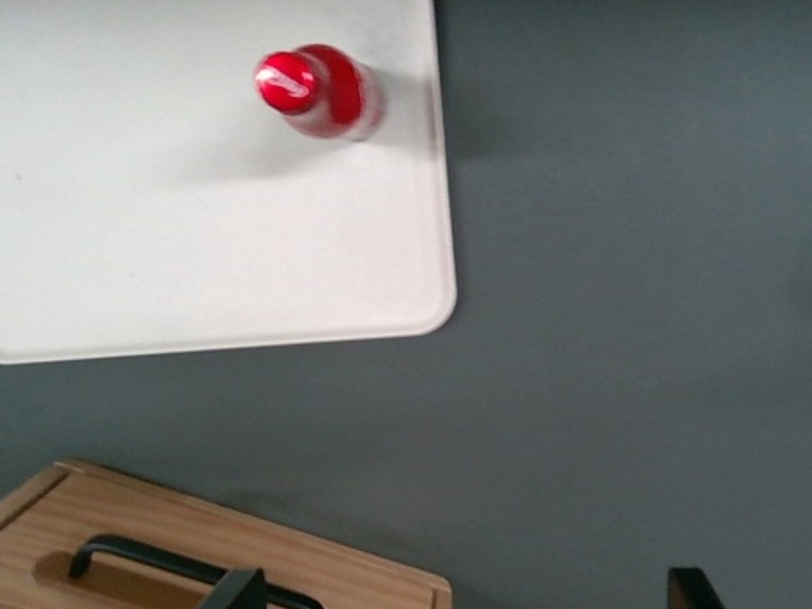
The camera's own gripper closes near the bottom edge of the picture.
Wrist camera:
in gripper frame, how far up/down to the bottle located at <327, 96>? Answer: 15.5 cm up
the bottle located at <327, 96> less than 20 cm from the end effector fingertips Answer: No
